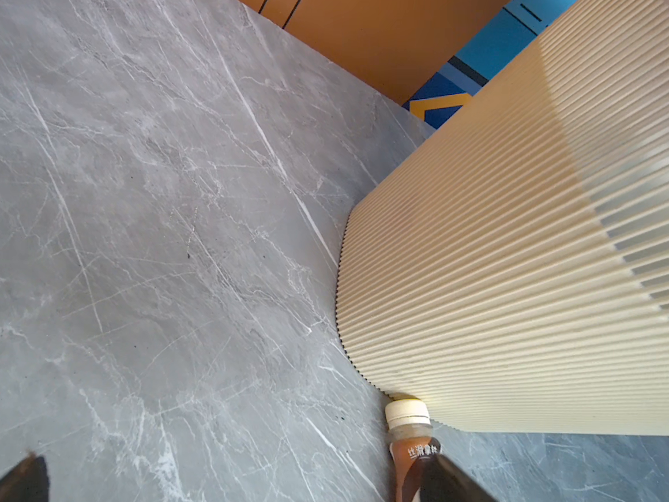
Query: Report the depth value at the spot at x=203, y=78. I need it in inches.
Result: Approximately 14.7 inches
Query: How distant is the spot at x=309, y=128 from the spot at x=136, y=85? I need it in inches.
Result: Approximately 7.6 inches
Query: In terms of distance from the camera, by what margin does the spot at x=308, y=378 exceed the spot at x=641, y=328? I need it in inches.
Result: Approximately 3.9 inches
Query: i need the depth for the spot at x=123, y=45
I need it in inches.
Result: Approximately 12.8 inches
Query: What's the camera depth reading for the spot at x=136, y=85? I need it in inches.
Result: Approximately 12.5 inches
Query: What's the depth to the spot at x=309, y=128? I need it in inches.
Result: Approximately 17.5 inches
